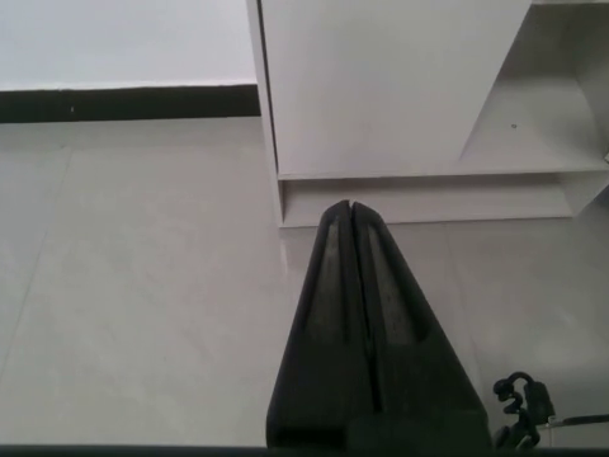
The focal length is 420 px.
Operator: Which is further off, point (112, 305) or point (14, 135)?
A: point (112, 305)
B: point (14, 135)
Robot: B
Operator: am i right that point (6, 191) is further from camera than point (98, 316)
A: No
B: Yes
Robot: B
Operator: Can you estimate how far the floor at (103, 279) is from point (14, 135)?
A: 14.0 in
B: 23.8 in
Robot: A
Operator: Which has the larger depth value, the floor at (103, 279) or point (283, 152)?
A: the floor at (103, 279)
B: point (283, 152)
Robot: A
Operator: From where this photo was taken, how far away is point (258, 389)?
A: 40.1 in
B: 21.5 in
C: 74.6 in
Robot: B
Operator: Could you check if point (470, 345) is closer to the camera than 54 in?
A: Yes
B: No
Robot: A
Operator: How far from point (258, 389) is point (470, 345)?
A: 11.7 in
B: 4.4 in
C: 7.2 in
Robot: A
